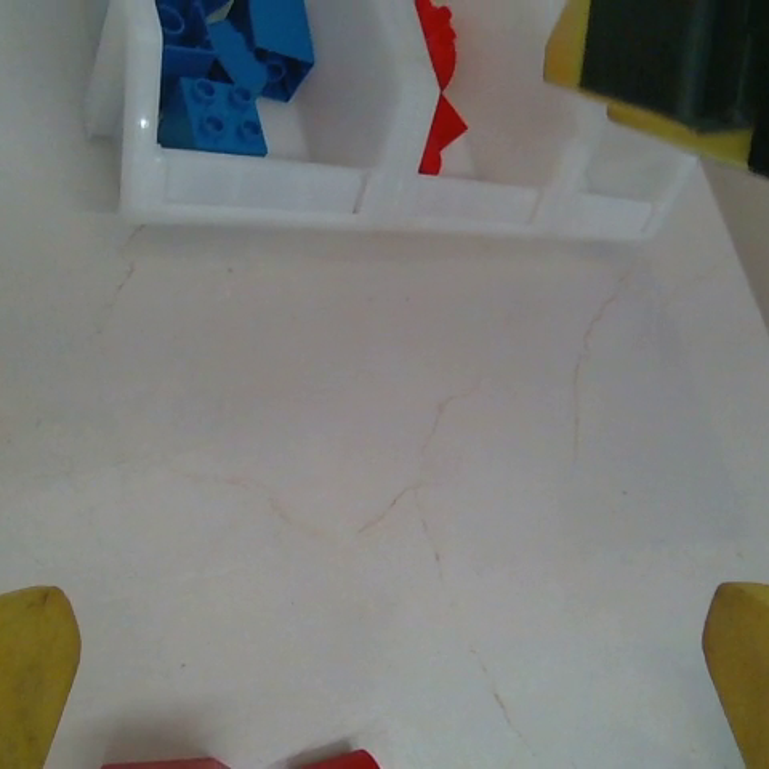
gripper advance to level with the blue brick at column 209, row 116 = 20.0cm
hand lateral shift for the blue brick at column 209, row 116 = left 7.0cm
